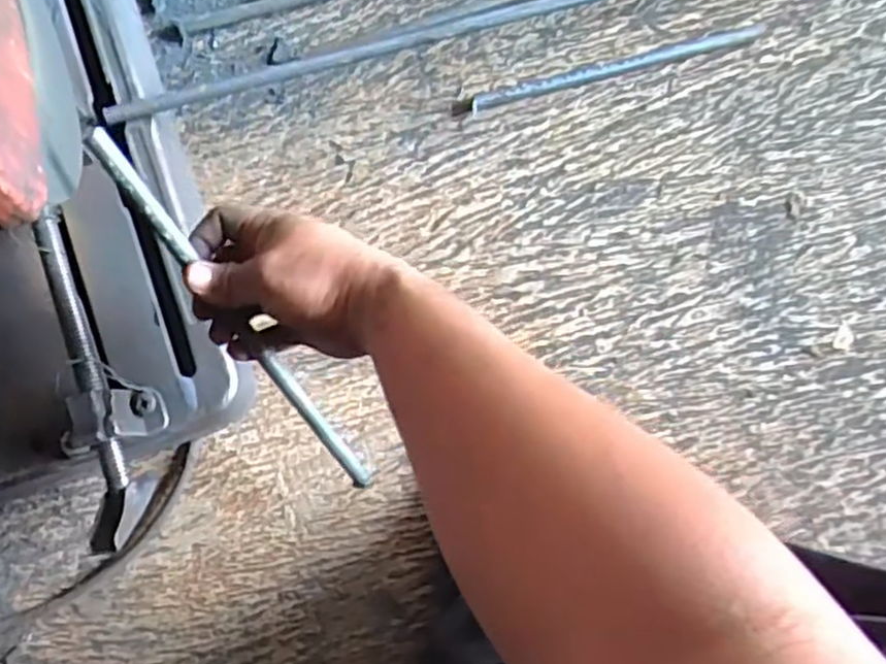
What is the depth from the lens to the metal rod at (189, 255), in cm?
46.2
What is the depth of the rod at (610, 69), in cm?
63.4
